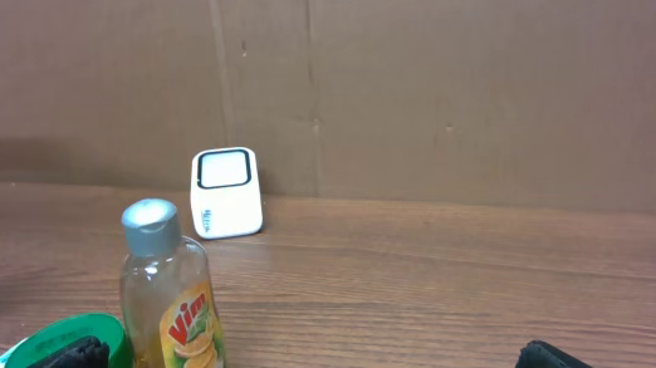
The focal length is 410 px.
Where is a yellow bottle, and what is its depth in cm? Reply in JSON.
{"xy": [171, 320], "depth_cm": 24.8}
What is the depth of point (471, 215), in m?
0.569
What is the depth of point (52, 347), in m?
0.251
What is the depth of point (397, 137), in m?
0.584
